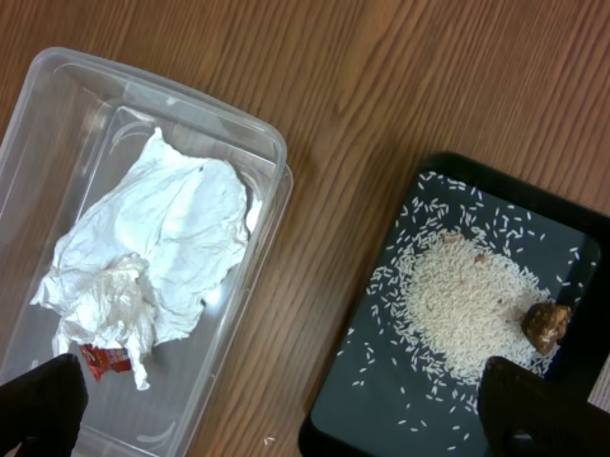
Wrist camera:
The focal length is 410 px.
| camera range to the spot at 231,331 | 0.371 m. |
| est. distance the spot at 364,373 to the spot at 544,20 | 0.341 m. |
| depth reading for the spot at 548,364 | 0.361 m. |
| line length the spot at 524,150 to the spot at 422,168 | 0.089 m. |
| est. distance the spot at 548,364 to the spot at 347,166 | 0.240 m. |
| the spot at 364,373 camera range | 0.366 m. |
